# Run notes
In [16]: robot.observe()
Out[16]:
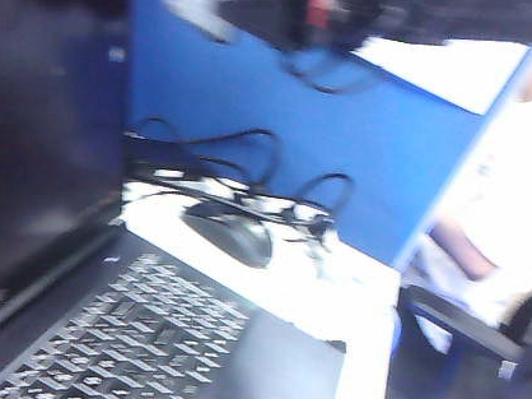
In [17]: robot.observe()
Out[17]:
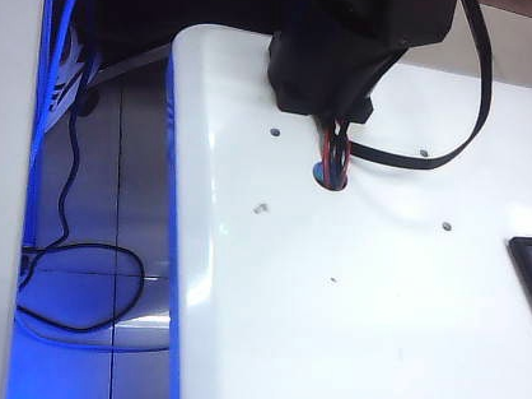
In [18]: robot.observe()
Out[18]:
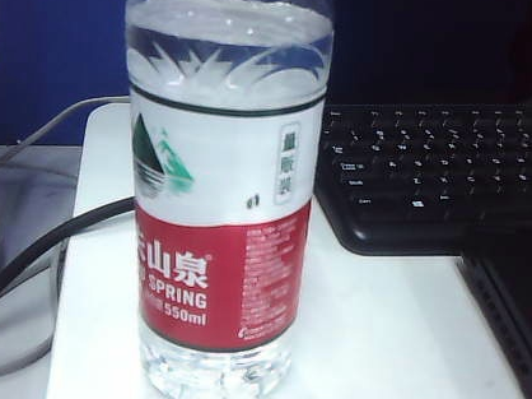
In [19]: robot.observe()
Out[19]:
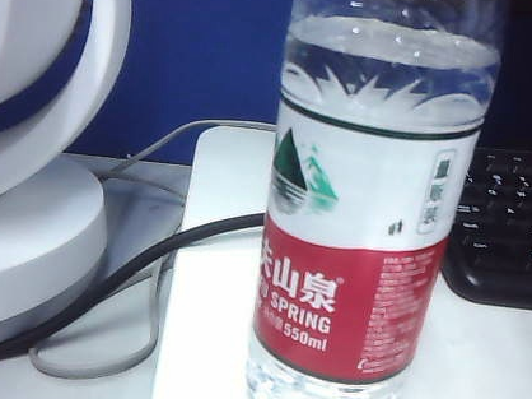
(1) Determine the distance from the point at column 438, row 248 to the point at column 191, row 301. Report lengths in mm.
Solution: About 121 mm.
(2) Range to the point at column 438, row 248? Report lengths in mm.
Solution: About 158 mm.
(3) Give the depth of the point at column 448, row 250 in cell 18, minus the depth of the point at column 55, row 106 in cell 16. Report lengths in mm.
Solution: -73 mm.
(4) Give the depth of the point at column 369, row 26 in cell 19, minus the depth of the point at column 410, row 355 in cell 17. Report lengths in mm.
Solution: -127 mm.
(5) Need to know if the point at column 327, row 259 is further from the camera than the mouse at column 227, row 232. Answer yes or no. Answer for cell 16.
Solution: Yes.
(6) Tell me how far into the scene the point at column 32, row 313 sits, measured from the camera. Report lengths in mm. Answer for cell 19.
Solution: About 267 mm.
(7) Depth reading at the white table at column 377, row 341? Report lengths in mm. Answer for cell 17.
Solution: About 258 mm.
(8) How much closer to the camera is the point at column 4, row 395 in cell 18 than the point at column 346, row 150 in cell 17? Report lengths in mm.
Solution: 65 mm.
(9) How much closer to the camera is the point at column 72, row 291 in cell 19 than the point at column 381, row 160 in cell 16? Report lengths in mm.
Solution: 493 mm.
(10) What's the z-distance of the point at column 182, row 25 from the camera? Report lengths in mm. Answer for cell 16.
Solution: About 807 mm.
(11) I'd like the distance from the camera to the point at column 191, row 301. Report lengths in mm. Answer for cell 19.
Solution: About 245 mm.
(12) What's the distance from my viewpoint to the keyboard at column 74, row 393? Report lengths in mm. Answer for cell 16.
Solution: About 343 mm.
